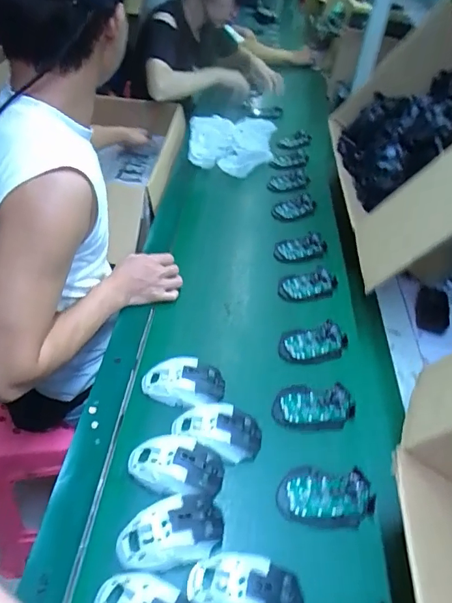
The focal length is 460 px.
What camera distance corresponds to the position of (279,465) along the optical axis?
74.2 centimetres

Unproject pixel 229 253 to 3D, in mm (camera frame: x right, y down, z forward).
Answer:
(7, -98, 943)

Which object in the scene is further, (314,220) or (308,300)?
(314,220)

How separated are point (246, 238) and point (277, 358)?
13.35 inches

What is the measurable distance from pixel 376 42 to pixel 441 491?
3.915 ft

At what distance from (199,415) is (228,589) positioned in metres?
0.208

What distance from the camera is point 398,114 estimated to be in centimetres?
100.2

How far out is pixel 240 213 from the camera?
1.138m

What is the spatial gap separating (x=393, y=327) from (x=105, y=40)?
63.1 cm

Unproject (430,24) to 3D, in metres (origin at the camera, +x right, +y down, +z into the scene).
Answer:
(0.445, -0.604, 1.003)

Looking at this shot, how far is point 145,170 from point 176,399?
89.6 cm

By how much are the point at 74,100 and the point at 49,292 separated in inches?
15.68

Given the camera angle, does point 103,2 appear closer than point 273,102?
Yes

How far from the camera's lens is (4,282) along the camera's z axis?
0.575 meters

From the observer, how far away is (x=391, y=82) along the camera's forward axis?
112.8 cm

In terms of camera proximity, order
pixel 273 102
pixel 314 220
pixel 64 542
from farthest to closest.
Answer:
pixel 273 102 → pixel 314 220 → pixel 64 542

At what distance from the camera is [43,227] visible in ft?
2.016

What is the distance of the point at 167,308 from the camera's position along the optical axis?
0.804 metres

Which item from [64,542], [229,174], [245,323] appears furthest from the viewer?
[229,174]

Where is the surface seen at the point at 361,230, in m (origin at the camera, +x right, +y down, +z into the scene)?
(0.237, -0.125, 0.808)

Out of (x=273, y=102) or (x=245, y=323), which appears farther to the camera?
(x=273, y=102)

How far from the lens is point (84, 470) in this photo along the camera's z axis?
0.570m

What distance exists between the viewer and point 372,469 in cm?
71.2
